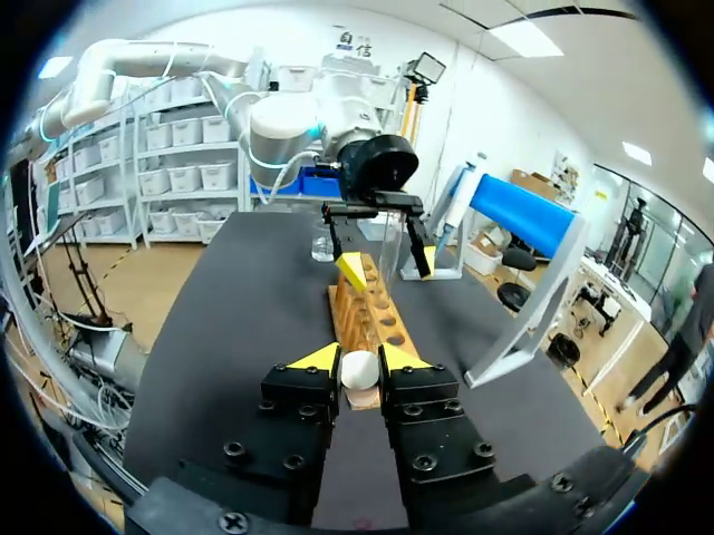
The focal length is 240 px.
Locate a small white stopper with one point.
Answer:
(359, 371)

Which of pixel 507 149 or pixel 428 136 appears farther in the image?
pixel 507 149

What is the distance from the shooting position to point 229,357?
10.83 inches

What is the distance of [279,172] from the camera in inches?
14.51

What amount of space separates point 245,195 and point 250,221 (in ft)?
4.153

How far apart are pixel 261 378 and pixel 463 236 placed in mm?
485

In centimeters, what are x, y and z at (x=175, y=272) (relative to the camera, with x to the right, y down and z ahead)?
(-151.2, 9.5, 147.2)

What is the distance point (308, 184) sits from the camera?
5.750 feet

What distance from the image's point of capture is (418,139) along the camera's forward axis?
2.310 metres

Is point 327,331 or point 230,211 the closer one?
point 327,331

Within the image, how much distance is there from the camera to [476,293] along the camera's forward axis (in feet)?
1.669

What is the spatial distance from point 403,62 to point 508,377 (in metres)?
2.156

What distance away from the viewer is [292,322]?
1.184 ft

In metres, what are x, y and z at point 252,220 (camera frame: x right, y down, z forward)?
(-0.354, -0.132, 0.699)

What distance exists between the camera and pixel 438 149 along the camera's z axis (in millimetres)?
2414

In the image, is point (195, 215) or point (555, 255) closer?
point (555, 255)

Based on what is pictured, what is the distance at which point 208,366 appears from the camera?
0.824 feet

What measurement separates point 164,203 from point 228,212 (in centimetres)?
82.2
